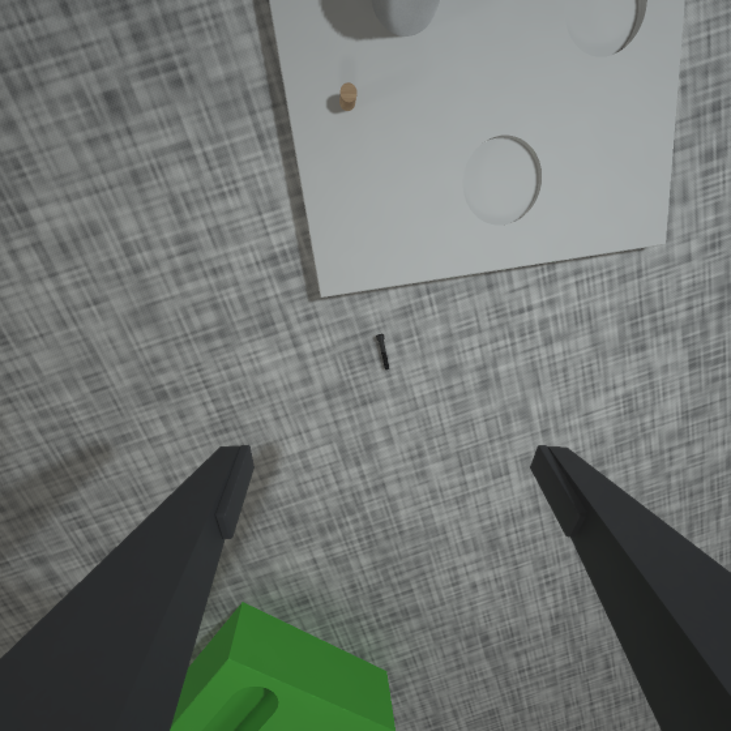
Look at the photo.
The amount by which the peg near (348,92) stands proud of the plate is 1.0 centimeters.
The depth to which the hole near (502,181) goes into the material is 0.3 centimeters.
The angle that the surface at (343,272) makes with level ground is 0 degrees.
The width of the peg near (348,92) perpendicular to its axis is 0.7 centimeters.
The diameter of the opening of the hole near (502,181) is 4.1 centimeters.
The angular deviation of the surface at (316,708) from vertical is 90 degrees.
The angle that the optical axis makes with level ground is 74 degrees.
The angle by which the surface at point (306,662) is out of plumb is 0 degrees.
